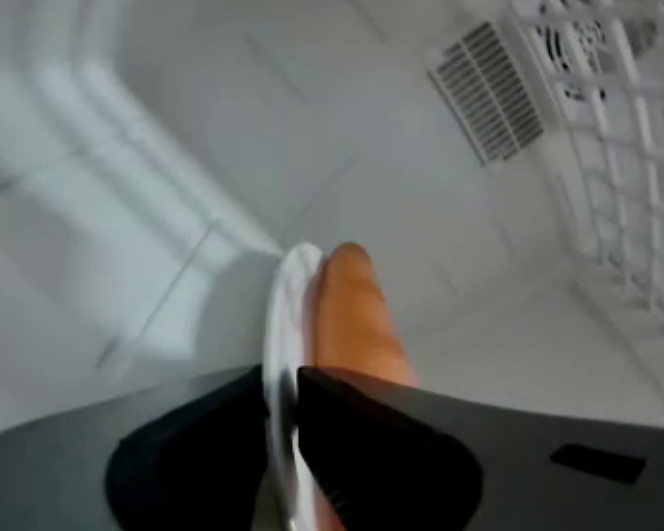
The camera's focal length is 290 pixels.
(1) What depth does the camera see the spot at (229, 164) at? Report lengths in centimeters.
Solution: 16.7cm
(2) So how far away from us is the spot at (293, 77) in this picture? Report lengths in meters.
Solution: 0.143m
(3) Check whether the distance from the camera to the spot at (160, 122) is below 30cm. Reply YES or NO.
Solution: YES
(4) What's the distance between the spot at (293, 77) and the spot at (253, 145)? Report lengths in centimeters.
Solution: 4.7cm
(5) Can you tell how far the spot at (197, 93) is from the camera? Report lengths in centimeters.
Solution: 14.1cm
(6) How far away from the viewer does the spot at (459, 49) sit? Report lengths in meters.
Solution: 0.139m
